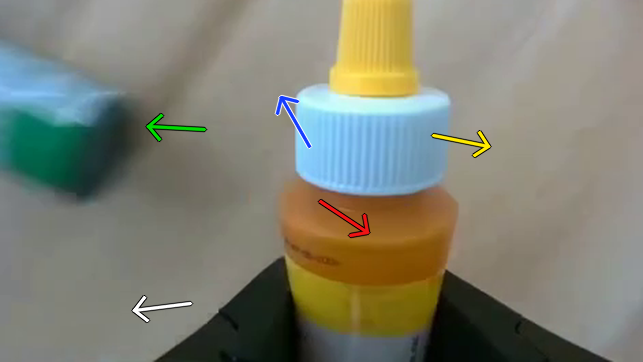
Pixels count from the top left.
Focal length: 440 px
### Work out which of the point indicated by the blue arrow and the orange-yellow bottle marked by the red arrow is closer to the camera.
The orange-yellow bottle marked by the red arrow

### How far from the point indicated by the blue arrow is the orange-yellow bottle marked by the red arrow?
3.5 inches

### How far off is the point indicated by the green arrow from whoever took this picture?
5.9 inches

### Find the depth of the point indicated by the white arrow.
6.1 inches

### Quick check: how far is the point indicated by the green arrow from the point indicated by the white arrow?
2.6 inches

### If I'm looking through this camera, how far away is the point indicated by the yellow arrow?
6.2 inches

